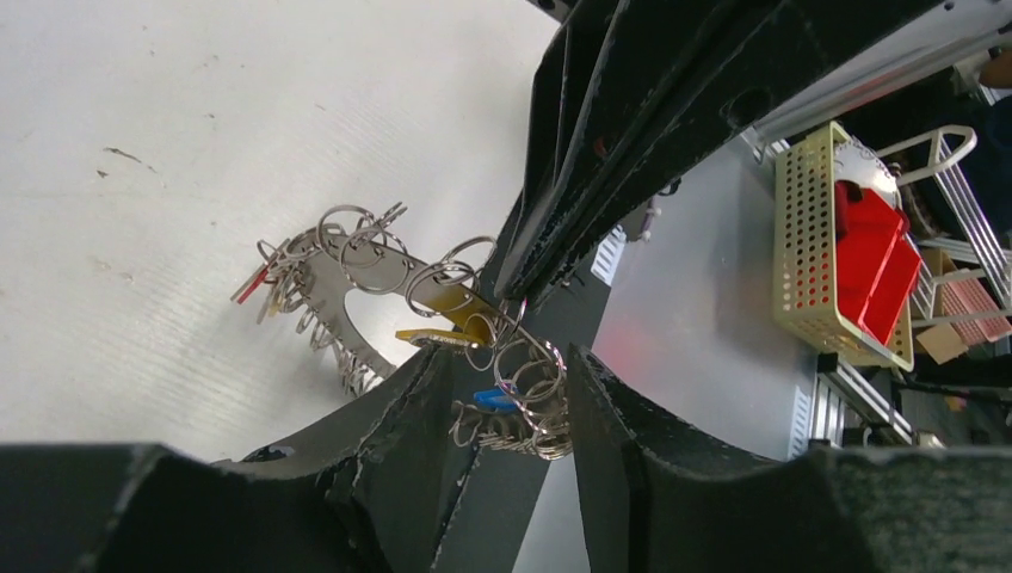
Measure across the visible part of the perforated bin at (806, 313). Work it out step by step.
Actual size ≈ 30.8 cm
Edges: (784, 151), (861, 365)
Apparent size = √((861 - 784)² + (365 - 151)²) = 227 px
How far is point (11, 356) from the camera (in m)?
0.256
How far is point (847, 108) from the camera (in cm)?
64.9
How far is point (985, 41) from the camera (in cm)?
53.0
